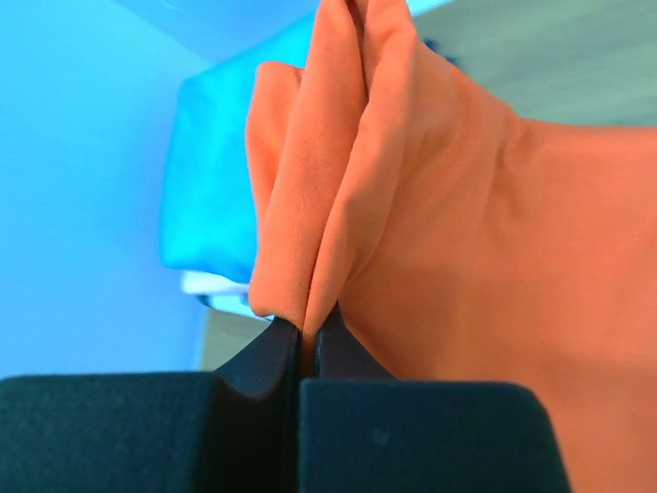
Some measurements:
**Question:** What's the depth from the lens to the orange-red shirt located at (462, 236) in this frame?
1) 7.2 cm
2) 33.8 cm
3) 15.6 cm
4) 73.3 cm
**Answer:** 3) 15.6 cm

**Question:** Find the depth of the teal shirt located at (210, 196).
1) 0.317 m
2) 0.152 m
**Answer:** 1) 0.317 m

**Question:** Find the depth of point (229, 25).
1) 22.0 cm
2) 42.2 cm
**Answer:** 2) 42.2 cm

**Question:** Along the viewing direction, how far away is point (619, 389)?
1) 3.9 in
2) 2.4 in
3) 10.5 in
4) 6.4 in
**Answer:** 4) 6.4 in

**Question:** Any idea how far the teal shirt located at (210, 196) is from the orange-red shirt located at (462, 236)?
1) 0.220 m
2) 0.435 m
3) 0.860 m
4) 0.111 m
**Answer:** 1) 0.220 m

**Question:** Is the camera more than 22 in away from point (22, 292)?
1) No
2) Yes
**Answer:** 1) No

